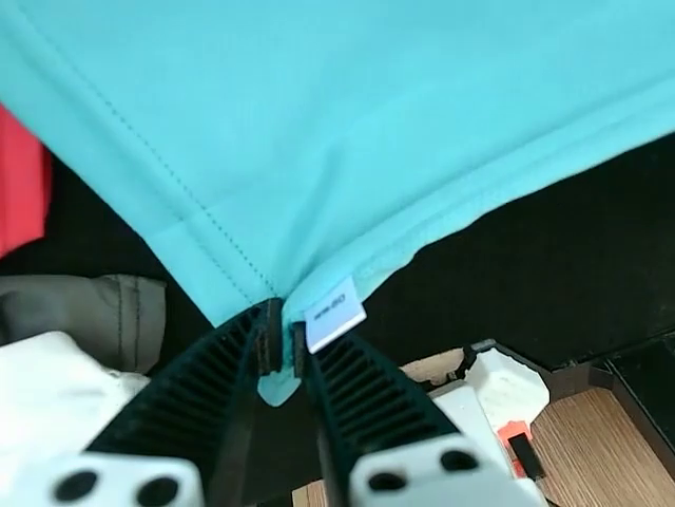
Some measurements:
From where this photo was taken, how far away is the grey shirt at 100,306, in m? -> 0.168 m
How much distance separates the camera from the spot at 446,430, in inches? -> 3.4 in
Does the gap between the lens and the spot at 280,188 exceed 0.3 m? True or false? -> false
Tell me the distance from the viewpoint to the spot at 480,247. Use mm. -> 203 mm
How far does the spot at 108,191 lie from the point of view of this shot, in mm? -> 146 mm
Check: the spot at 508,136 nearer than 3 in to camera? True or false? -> false
